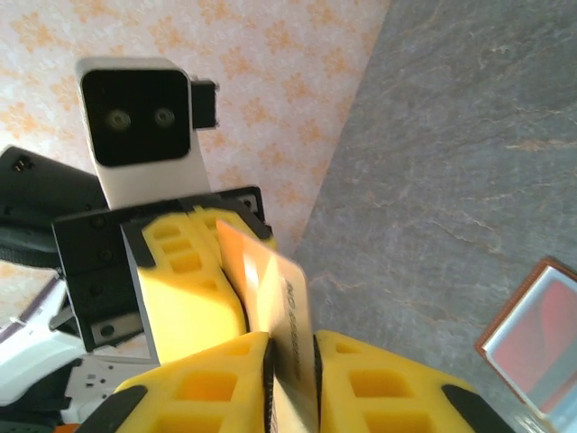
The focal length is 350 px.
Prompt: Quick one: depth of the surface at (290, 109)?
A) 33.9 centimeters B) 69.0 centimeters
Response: B

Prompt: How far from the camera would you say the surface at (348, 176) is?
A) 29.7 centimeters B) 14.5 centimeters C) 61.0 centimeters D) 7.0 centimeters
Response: C

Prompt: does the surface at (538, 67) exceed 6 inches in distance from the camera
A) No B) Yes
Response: B

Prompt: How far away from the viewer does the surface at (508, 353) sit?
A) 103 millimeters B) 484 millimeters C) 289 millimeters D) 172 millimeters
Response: C

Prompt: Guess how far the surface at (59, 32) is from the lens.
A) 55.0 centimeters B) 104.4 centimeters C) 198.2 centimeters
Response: A

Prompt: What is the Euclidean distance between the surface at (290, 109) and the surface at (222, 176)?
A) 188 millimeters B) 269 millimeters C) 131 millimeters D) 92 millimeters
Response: A

